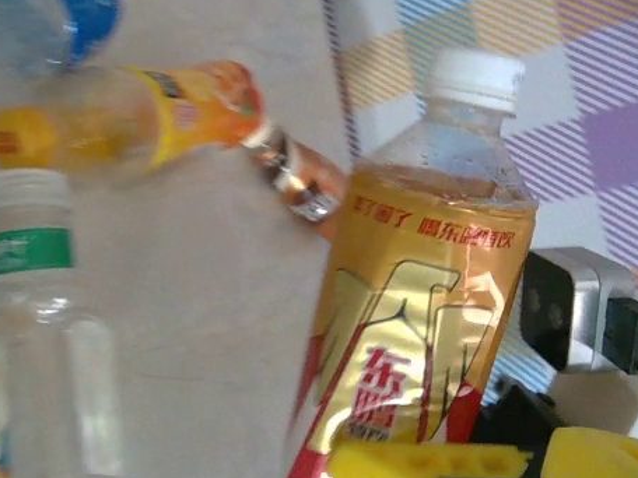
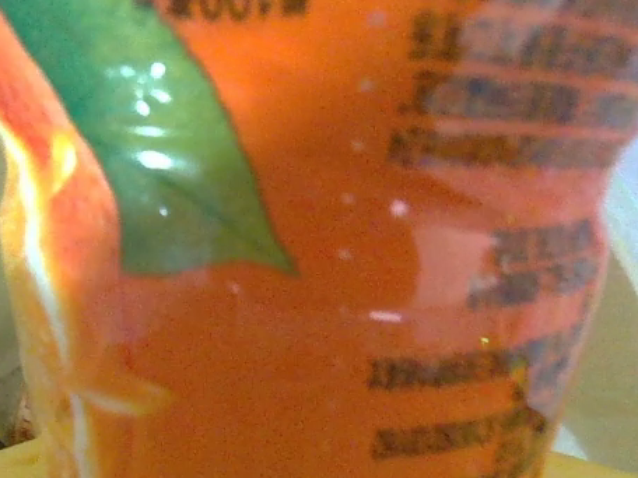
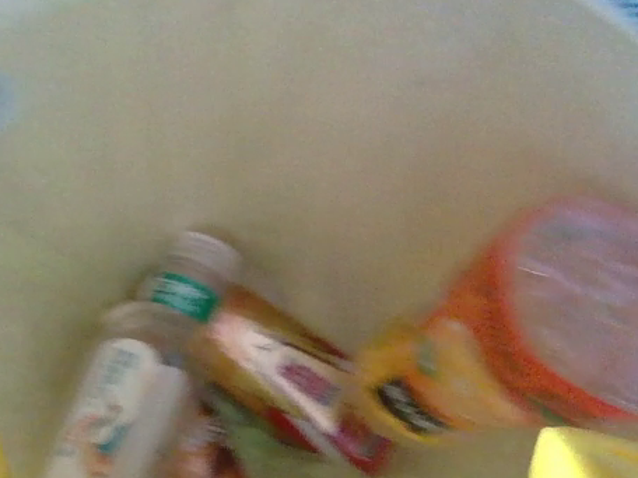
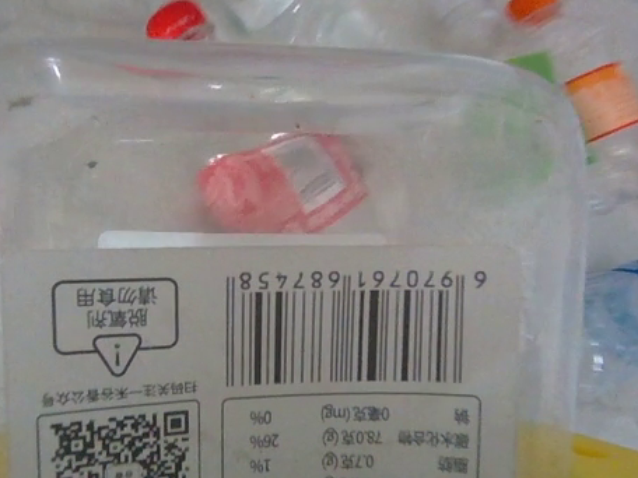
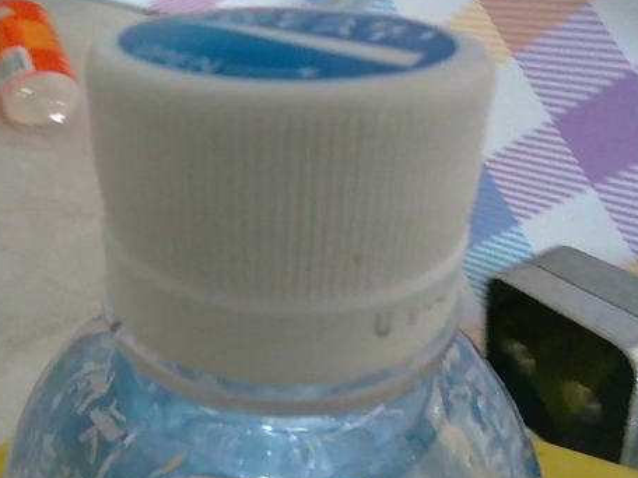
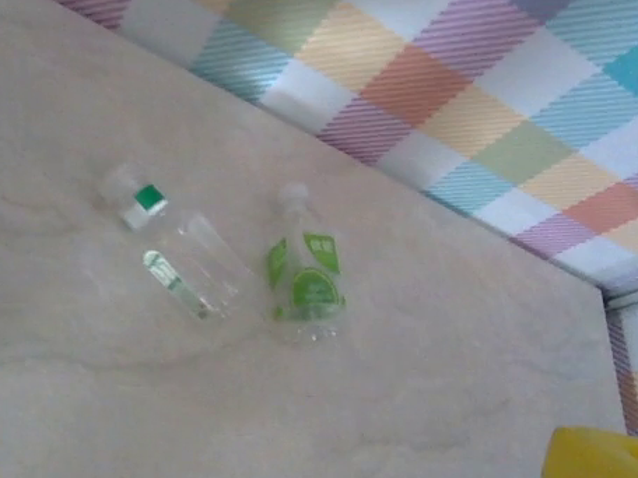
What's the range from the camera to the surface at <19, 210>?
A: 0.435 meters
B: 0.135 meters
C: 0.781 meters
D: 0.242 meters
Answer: A: 0.435 meters
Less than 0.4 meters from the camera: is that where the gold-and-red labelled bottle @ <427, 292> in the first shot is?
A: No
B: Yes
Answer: B: Yes
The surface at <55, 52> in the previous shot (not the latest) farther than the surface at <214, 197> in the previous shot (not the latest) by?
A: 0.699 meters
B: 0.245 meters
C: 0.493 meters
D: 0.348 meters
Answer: D: 0.348 meters
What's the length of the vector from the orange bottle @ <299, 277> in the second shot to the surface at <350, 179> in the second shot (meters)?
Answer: 0.010 meters.
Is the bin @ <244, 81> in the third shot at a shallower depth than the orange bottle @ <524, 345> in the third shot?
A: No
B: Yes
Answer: A: No
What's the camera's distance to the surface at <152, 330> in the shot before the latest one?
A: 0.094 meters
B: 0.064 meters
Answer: B: 0.064 meters
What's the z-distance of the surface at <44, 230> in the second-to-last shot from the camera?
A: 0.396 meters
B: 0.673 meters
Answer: A: 0.396 meters
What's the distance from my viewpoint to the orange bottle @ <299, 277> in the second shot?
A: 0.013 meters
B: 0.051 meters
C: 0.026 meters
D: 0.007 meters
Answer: B: 0.051 meters
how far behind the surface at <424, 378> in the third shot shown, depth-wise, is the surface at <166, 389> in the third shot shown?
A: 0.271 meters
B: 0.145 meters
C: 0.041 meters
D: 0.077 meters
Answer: D: 0.077 meters
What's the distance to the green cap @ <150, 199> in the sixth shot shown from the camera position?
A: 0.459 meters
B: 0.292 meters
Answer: A: 0.459 meters
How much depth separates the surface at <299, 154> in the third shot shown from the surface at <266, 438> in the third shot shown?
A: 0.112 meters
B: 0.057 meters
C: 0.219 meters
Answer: A: 0.112 meters
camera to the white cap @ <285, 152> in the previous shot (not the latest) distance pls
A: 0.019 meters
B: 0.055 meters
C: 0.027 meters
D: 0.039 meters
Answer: B: 0.055 meters
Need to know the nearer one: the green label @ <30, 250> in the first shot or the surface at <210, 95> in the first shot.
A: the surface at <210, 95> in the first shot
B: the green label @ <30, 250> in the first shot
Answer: B: the green label @ <30, 250> in the first shot
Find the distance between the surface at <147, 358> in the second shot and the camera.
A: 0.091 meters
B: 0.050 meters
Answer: B: 0.050 meters
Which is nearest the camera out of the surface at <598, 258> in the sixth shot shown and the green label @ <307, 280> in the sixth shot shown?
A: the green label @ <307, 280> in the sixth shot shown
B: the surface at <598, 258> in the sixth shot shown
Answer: A: the green label @ <307, 280> in the sixth shot shown
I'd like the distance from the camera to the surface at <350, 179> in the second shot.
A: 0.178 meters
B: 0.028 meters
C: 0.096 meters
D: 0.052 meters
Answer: D: 0.052 meters
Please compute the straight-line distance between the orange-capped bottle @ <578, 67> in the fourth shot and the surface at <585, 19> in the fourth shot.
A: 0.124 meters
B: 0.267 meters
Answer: A: 0.124 meters
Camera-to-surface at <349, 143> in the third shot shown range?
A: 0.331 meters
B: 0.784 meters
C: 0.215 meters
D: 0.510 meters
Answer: C: 0.215 meters
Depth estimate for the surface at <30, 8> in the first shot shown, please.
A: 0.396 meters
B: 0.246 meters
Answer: B: 0.246 meters
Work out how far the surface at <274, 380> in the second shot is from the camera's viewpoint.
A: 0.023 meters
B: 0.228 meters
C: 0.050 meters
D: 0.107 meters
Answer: C: 0.050 meters
